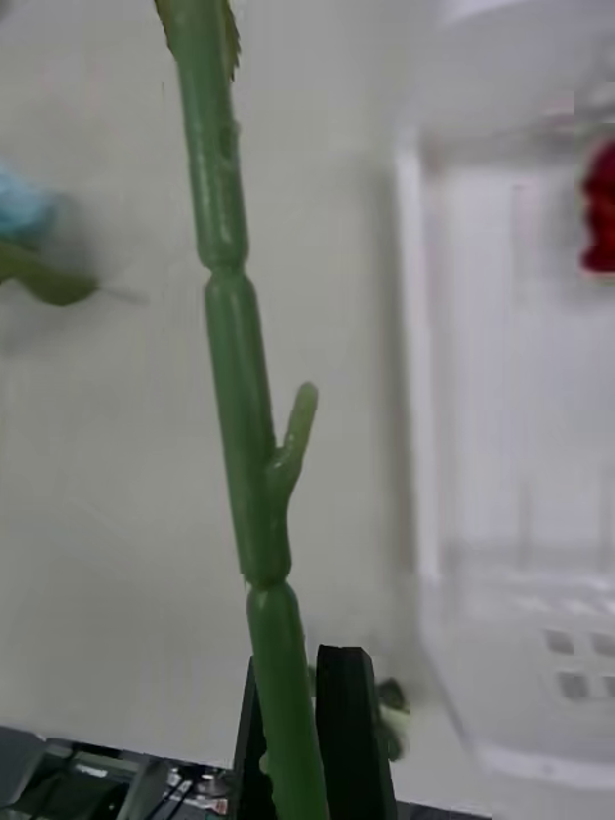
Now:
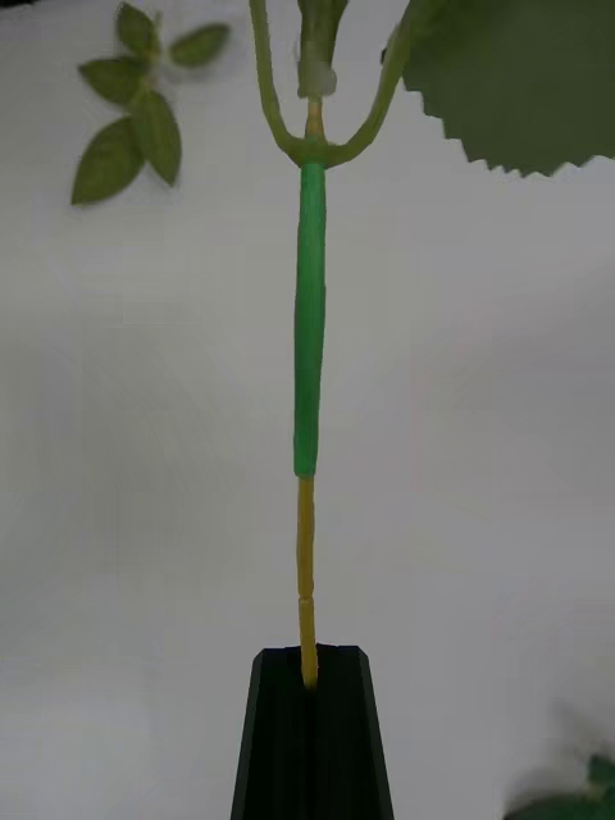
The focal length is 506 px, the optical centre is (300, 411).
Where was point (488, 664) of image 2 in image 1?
[228, 571]
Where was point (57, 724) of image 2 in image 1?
out of view
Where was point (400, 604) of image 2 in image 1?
[150, 508]
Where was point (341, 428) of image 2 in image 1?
[91, 339]
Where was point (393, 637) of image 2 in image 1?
[147, 541]
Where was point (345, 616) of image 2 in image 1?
[107, 519]
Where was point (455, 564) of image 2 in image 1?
[192, 470]
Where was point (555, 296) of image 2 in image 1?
[257, 205]
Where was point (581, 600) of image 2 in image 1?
[302, 510]
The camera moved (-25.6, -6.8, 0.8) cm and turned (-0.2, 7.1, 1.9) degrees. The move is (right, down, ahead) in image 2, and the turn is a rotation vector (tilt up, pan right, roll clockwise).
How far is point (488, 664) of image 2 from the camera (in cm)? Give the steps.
In image 1: (228, 571)
Lens distortion: small
Without the rotation = (228, 571) rotated by (0.2, -7.1, -1.9) degrees = (168, 576)
Parallax in x = 168 - 488 = -320 px
Pixels from centre = 168 - 300 = -132 px
Depth = (focal length × move right - pixels from centre × move ahead) / parallax = (506 × (-25.6) - (-132) × 0.8) / (-320) = (-12953.6 - (-105.6)) / (-320) = -12848 / (-320) = 40.1 cm
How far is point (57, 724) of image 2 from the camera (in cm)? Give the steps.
In image 1: out of view, so can't triangulate
Depth by eye ≈ 47.5 cm
